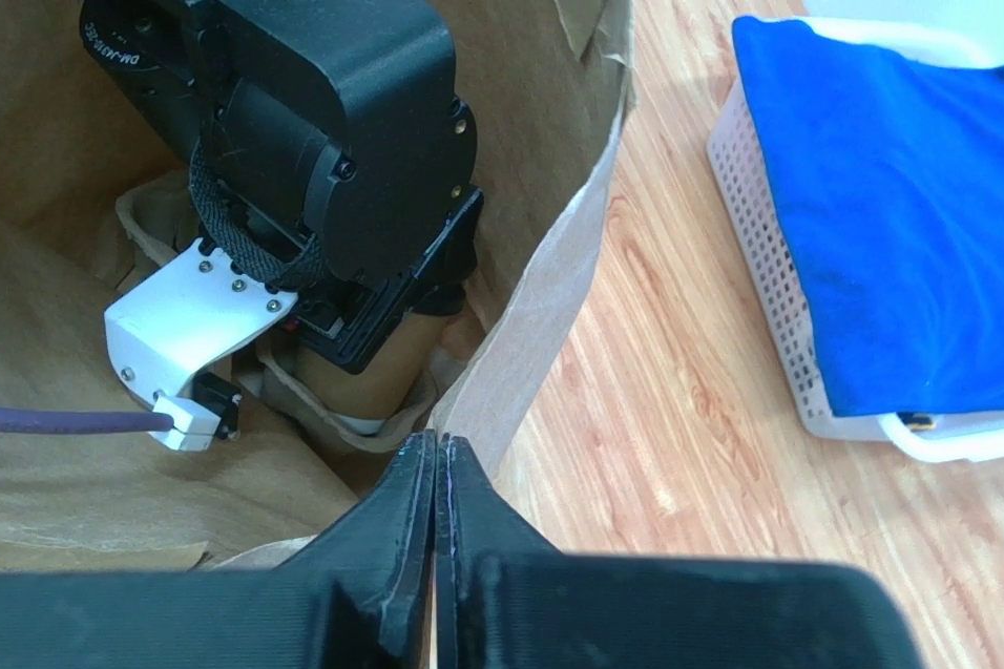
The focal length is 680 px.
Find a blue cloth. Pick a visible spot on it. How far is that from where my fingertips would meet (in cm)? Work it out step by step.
Where the fingertips would meet: pixel (430, 453), depth: about 14.9 cm
Blue cloth: pixel (929, 216), depth: about 44.8 cm
Forward = object depth - fingertip depth = 44.8 - 14.9 = 29.9 cm
Right of the fingertips: about 33.3 cm
Down from the fingertips: about -12.3 cm
Total distance = sqrt(forward^2 + right^2 + down^2) = sqrt(29.9^2 + 33.3^2 + (-12.3)^2) = 46.4 cm
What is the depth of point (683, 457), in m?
0.498
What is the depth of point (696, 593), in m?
0.033
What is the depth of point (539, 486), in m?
0.462
